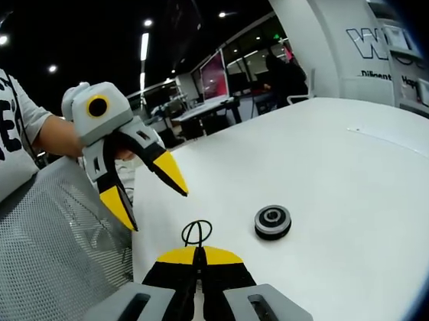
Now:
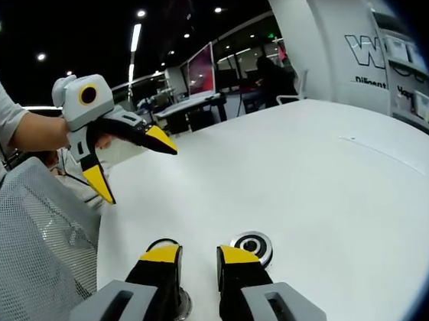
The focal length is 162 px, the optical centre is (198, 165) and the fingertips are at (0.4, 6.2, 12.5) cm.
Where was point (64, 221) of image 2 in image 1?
[93, 219]
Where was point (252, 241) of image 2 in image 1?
[274, 212]
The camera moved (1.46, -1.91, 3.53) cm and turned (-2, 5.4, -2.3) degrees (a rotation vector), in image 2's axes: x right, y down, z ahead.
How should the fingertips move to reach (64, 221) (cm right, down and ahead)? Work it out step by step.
Match in image 1: (93, 219)
Lens distortion: too large to triangulate
Depth by eye ≈ 18.2 cm
Right of the camera ≈ -21.6 cm
Down from the camera ≈ 9.1 cm
From the fingertips = (right, down, depth) - fingertips = (-21.6, 9.1, 18.2) - (0.4, 6.2, 12.5) = (-22.0, 2.9, 5.7) cm
If I closed now, would that point be between the fingertips? no
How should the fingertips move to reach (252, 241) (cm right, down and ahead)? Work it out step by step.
Match in image 1: (274, 212)
Lens distortion: too large to triangulate
Depth by eye ≈ 13.5 cm
Right of the camera ≈ 5.1 cm
Down from the camera ≈ 7.3 cm
From the fingertips = (right, down, depth) - fingertips = (5.1, 7.3, 13.5) - (0.4, 6.2, 12.5) = (4.7, 1.1, 1.0) cm
If I closed now, would that point be between the fingertips? maybe
